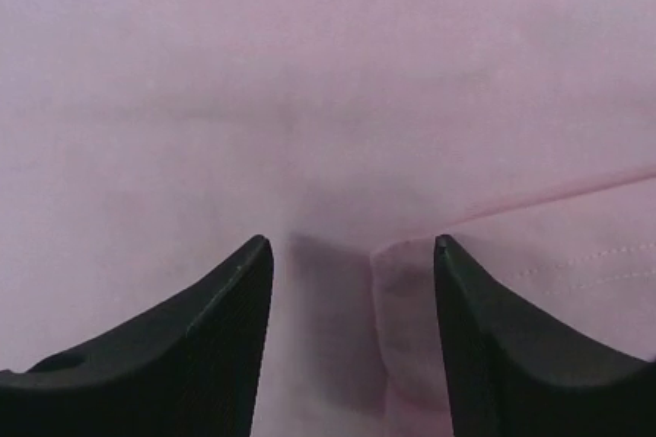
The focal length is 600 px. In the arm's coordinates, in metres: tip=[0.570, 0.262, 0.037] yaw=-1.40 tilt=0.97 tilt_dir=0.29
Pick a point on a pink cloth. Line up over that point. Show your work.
Pink cloth: pixel (547, 31)
Where the gripper would land: (359, 247)
Offset right in the picture ≈ 0.051 m
Offset up in the picture ≈ 0.055 m
Picture right, in the arm's axes = (cos(yaw), sin(yaw)) = (cos(-1.40), sin(-1.40)) = (0.170, -0.985)
Picture up, in the arm's axes = (-sin(yaw), cos(yaw)) = (0.985, 0.170)
Move = offset right × picture right + offset up × picture up = 0.051 × (0.170, -0.985) + 0.055 × (0.985, 0.170) = (0.063, -0.041) m
Goal = tip + move = (0.570, 0.262) + (0.063, -0.041) = (0.633, 0.221) m
Length of the move = √(0.063² + (-0.041)²) = 0.075 m
Lined up before the move (within 0.02 m)? 0.075 ≥ 0.02, so no
